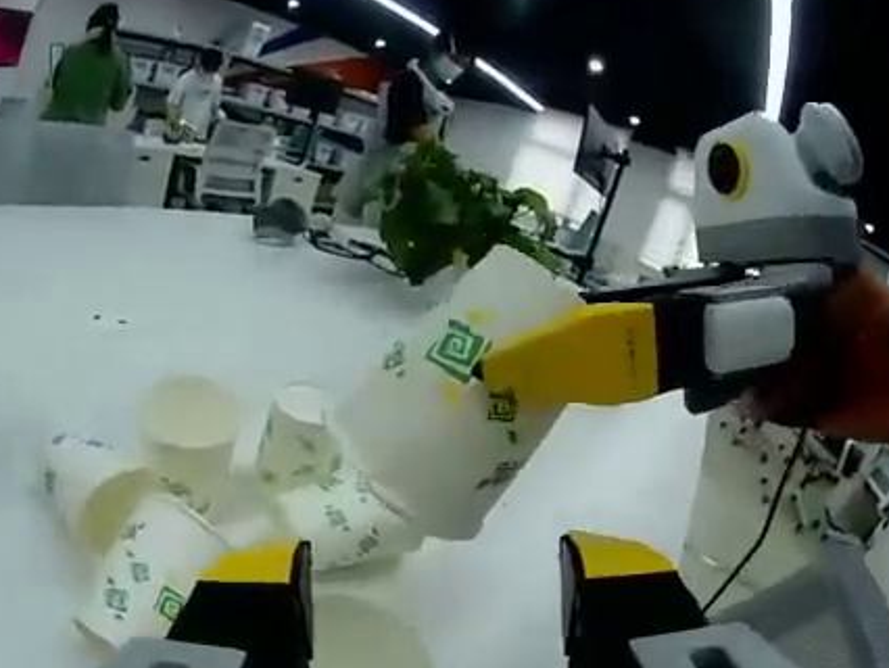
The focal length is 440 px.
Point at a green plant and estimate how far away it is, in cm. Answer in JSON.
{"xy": [449, 211], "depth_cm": 72.7}
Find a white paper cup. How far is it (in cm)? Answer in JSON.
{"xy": [190, 414], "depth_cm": 24.2}
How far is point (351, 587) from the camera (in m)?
0.260
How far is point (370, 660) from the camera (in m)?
0.147
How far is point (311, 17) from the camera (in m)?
4.298
